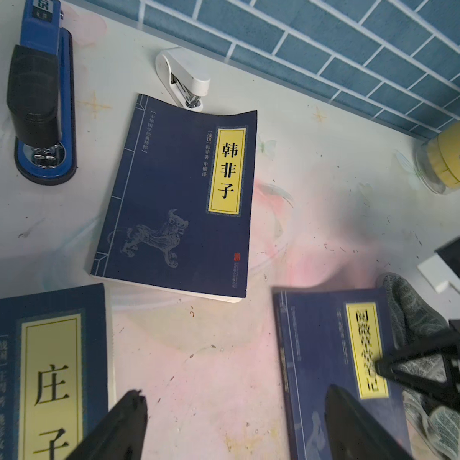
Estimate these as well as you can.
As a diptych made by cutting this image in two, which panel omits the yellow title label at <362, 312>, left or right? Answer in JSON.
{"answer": "left"}
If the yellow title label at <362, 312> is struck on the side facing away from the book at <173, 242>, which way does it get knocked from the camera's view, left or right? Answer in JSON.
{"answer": "left"}
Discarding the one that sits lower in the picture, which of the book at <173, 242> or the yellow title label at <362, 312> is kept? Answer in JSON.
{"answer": "the book"}
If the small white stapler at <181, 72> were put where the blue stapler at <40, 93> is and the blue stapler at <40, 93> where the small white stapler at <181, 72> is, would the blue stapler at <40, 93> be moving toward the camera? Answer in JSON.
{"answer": "no"}
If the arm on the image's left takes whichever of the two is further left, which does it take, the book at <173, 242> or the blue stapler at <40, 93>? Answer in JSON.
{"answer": "the blue stapler"}
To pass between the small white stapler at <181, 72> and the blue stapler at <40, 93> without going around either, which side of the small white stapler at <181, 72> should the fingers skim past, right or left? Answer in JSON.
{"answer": "left"}
